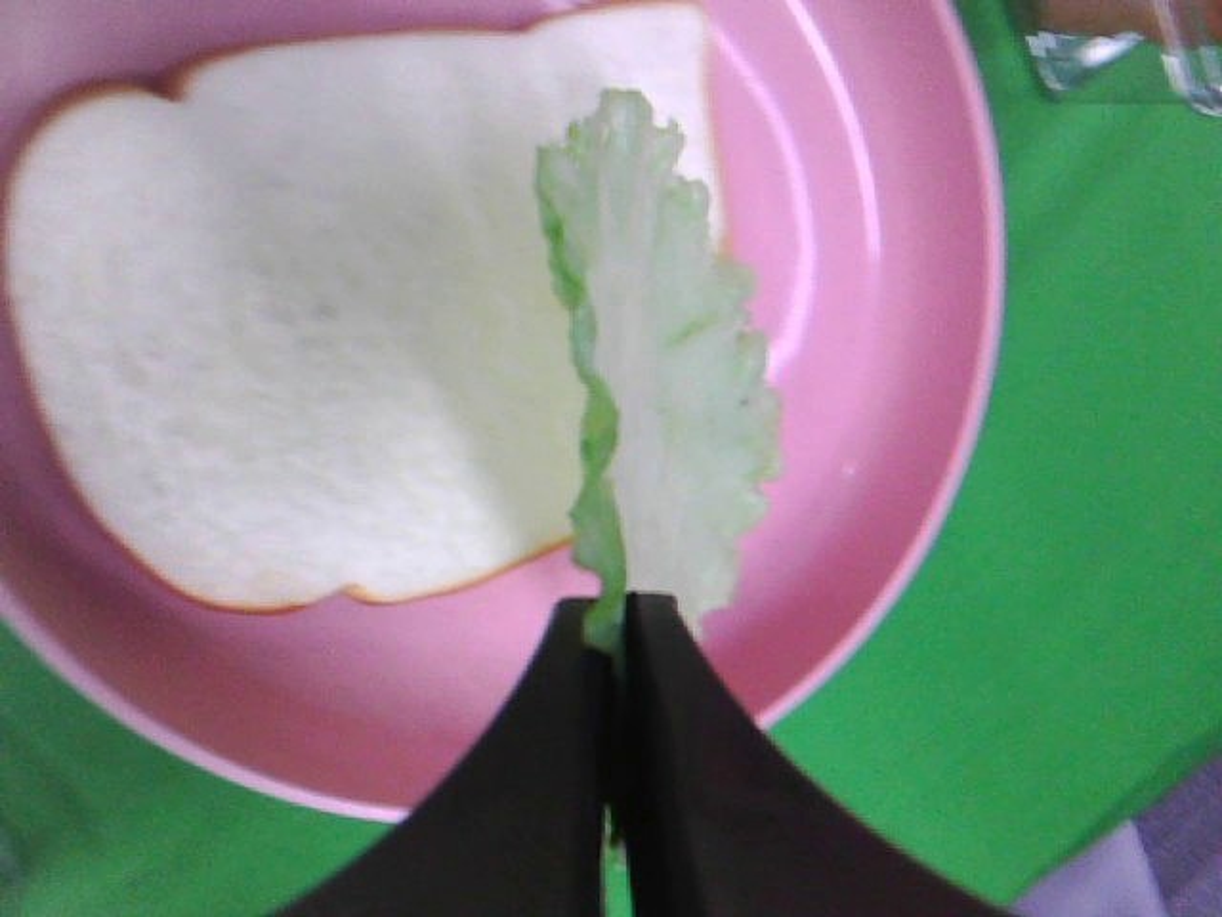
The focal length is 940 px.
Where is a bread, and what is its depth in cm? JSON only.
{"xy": [308, 342], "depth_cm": 16.4}
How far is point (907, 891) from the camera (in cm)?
6.0
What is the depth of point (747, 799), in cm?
7.4
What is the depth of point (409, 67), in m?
0.161
